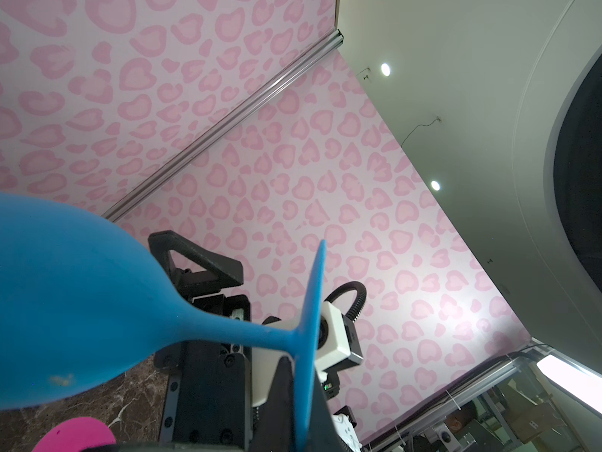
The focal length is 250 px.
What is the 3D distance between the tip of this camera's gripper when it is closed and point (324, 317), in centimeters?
7.9

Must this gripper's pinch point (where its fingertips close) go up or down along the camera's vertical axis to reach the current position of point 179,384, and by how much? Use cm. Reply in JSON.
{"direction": "down", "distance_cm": 5.5}

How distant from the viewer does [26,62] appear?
1.176 feet

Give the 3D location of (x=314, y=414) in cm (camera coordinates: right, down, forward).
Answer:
(0.3, 4.6, 6.6)

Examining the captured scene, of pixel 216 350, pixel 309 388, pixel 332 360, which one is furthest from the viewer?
pixel 216 350

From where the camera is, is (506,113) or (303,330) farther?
(506,113)

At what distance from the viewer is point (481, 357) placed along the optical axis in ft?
2.52

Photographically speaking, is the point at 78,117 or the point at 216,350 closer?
the point at 216,350

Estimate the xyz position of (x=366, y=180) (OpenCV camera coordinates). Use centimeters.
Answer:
(20.2, -13.4, 79.7)

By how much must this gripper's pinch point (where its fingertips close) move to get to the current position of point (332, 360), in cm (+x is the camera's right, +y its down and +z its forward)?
(2.3, 2.8, 6.5)

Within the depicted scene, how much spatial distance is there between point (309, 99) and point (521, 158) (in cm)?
186.4

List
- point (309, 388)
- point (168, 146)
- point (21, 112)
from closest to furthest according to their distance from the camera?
1. point (309, 388)
2. point (21, 112)
3. point (168, 146)

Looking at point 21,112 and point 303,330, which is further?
point 21,112

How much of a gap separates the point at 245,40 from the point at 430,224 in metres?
0.69

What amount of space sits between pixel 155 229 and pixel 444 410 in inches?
40.64

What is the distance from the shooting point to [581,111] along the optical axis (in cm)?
163.4

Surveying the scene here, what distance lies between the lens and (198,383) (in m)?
0.17

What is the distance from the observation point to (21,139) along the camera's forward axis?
44.1 centimetres

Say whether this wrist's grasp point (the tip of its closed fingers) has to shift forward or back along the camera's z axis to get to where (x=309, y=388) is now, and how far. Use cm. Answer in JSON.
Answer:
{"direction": "back", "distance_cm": 2.5}

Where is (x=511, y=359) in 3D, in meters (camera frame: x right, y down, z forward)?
(0.594, 0.353, 0.733)

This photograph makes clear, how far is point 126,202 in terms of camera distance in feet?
2.62

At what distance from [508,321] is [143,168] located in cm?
115.4

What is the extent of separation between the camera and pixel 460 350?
0.78 m

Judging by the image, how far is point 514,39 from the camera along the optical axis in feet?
4.82

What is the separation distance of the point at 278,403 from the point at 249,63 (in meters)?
0.75

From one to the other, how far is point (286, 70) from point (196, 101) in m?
0.29

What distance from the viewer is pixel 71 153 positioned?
534mm
